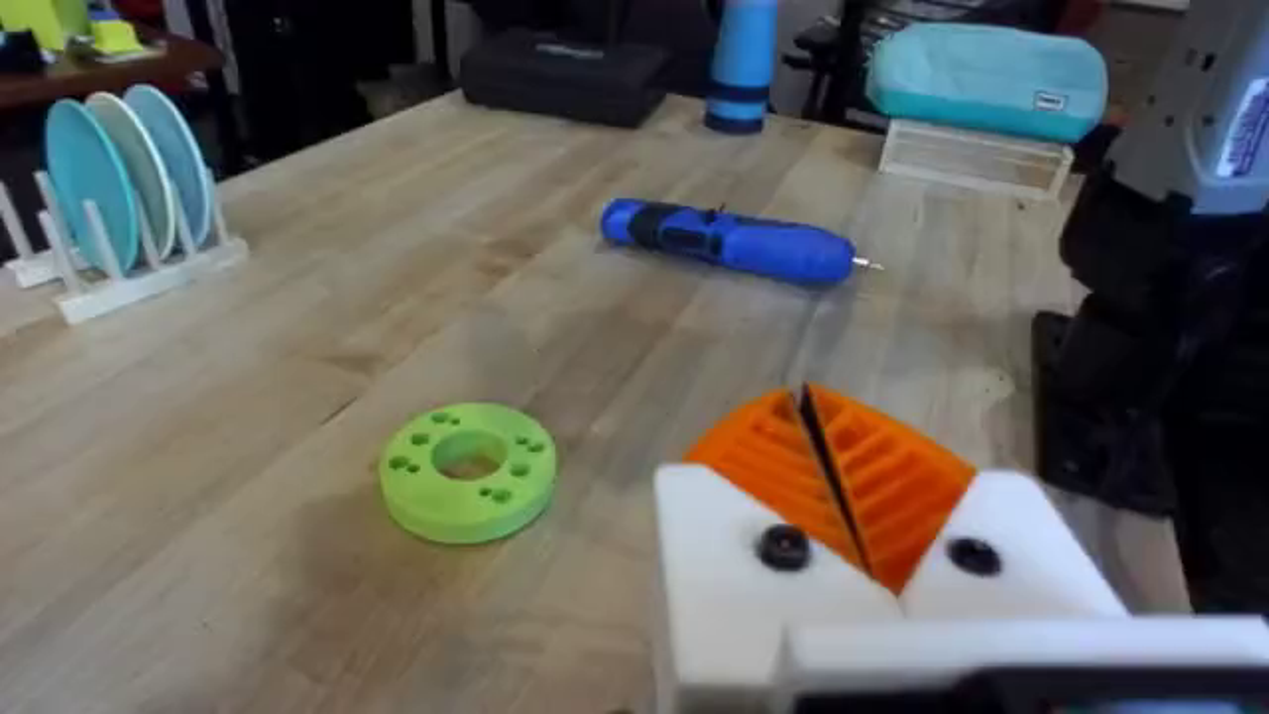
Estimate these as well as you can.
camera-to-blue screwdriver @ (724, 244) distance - 572 mm.
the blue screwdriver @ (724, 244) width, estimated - 42 mm.
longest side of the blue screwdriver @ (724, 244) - 203 mm.
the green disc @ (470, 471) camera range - 383 mm.
